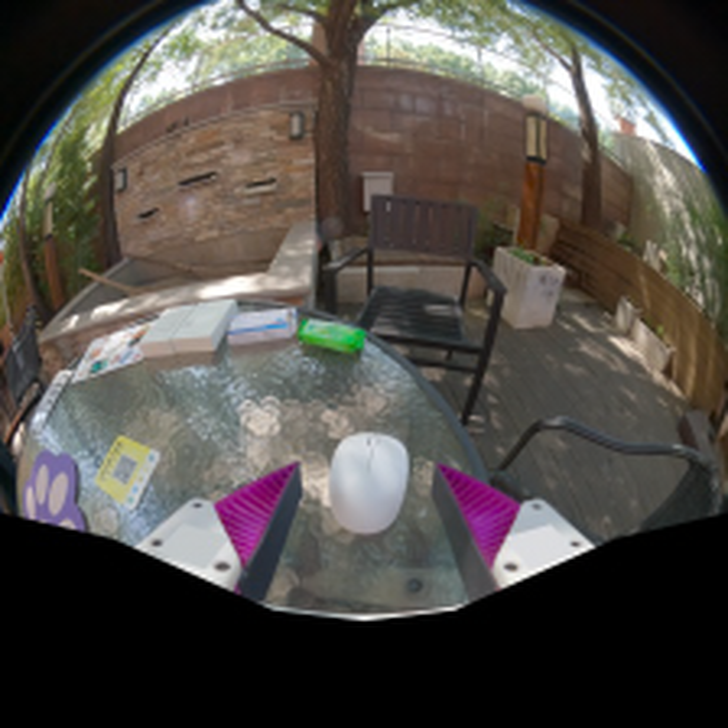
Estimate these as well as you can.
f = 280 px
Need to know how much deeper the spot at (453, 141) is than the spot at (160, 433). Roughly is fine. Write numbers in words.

seven feet

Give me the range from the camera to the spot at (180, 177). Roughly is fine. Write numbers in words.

seven feet

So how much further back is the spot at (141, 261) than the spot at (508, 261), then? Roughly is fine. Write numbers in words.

two feet

